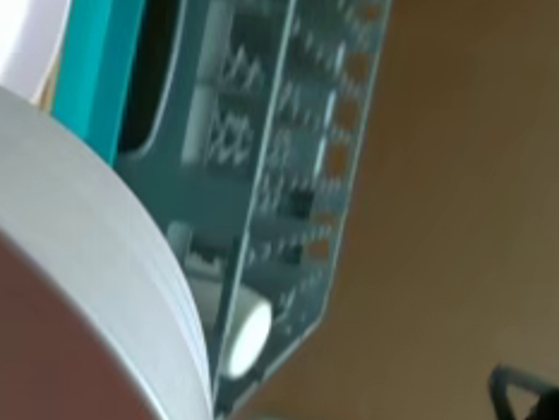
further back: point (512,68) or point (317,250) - point (512,68)
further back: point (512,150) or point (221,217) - point (512,150)
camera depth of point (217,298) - 48.2 centimeters
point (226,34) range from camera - 47.7 centimeters
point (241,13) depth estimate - 47.5 centimeters
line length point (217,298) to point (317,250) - 47.2 centimeters
